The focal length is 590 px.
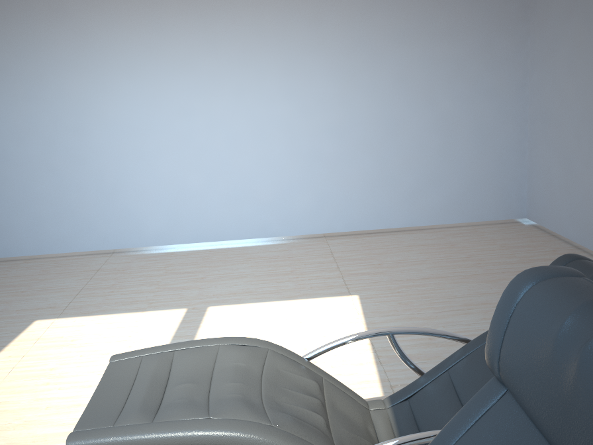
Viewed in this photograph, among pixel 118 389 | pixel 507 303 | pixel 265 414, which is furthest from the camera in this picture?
pixel 118 389

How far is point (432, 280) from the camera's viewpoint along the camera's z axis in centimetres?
504

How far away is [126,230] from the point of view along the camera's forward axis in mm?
6488

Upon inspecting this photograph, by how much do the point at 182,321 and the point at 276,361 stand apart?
7.55 ft

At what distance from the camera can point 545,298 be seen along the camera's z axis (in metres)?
1.28

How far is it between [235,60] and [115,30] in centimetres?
127

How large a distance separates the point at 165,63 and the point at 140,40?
1.12 feet

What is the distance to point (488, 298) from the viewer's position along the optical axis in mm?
4561

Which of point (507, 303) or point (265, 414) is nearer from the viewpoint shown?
point (507, 303)

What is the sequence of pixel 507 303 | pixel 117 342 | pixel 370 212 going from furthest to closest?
pixel 370 212 → pixel 117 342 → pixel 507 303

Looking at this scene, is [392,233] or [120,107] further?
[392,233]

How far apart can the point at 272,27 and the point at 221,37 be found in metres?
0.54

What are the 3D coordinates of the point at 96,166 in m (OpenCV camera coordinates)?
(-2.17, -0.61, 6.31)

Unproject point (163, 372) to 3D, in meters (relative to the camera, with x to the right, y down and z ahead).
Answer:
(-0.50, 0.57, 2.21)

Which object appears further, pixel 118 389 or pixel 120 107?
pixel 120 107

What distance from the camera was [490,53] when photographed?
248 inches

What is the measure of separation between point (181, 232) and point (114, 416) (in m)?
4.69

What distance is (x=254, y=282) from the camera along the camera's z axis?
5.26 metres

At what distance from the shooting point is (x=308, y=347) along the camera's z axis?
12.8 feet

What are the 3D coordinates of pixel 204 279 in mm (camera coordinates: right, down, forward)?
(-856, 530, 5423)

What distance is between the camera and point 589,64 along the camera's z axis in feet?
17.2

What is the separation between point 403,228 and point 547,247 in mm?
1547

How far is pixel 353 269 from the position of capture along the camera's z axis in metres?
5.47
